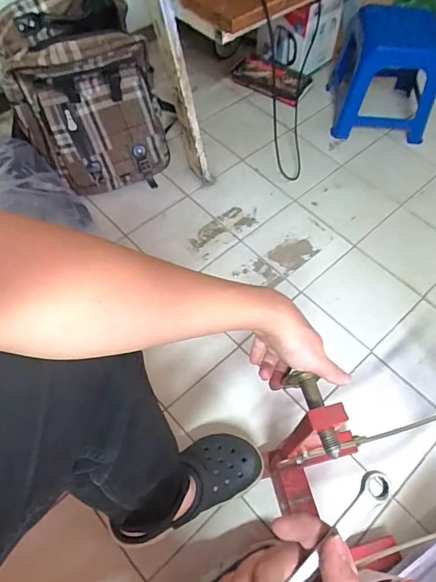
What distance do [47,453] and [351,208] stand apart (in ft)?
2.981

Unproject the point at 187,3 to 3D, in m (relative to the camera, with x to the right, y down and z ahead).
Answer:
(-0.054, -0.511, 0.759)

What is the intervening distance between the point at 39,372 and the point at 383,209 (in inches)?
36.67

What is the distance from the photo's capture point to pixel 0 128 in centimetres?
120.4

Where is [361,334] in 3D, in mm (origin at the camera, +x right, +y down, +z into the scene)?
(301, 91, 854)

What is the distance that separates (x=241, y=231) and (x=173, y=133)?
396 mm

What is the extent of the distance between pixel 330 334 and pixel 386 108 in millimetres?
761

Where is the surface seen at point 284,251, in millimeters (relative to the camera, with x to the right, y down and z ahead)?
(157, -92, 968)

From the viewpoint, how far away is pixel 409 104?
1.201 metres

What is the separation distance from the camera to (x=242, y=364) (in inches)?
32.74

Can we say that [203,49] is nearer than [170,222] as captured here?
No

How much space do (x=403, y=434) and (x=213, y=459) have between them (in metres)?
0.359

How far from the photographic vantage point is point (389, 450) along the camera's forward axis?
2.415 ft

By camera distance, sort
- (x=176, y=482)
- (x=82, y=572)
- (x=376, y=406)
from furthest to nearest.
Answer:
(x=376, y=406) → (x=82, y=572) → (x=176, y=482)

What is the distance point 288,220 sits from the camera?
1005mm

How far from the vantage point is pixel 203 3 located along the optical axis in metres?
0.780

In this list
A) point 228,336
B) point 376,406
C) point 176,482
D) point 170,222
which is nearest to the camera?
point 176,482

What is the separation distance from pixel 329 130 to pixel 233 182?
315 mm

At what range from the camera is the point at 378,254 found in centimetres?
95.4

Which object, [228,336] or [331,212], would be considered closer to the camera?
[228,336]

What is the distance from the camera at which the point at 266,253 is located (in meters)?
0.970

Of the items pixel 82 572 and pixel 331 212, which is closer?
pixel 82 572

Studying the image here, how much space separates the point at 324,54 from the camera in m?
1.255
